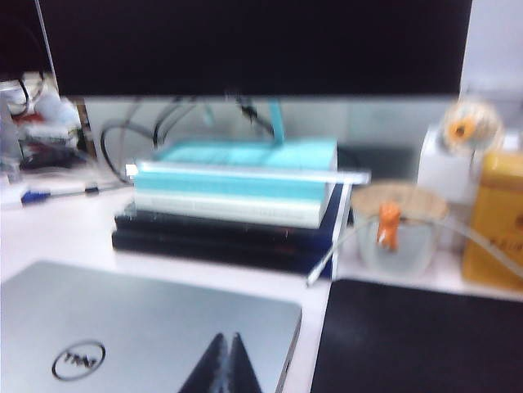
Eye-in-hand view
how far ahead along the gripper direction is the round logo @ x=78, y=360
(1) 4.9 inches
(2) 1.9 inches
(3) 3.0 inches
1
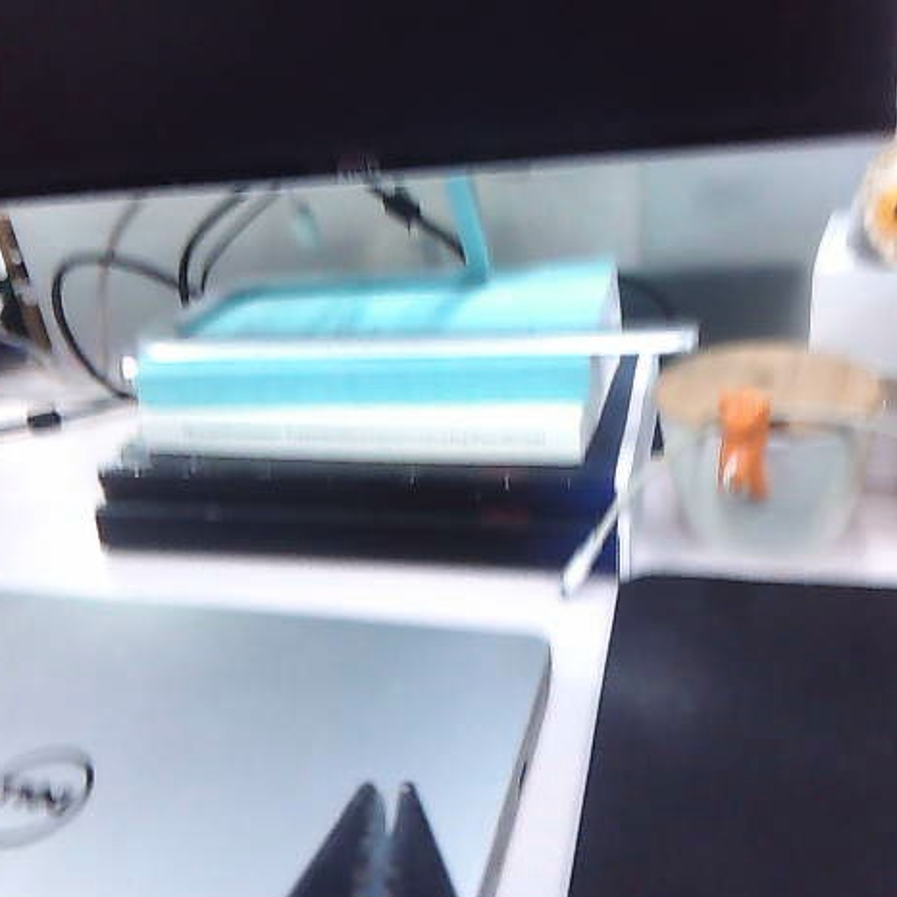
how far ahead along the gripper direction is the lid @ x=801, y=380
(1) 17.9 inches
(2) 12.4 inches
2
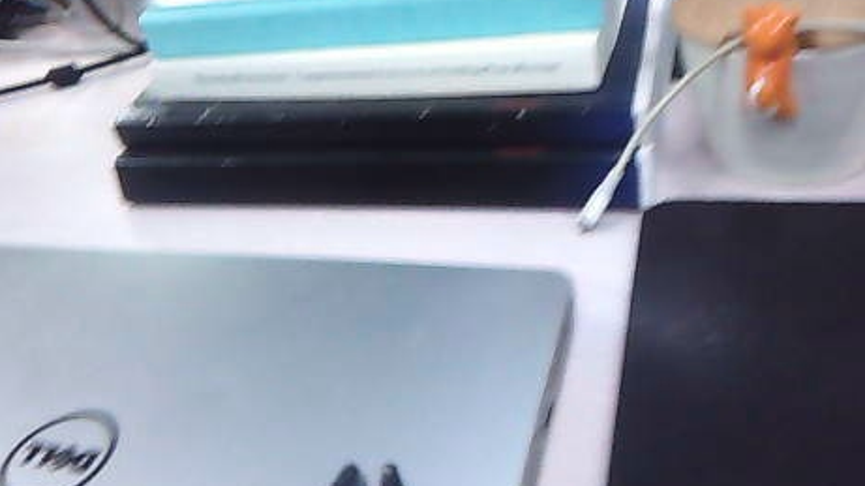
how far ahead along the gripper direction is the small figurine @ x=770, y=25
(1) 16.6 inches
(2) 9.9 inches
2
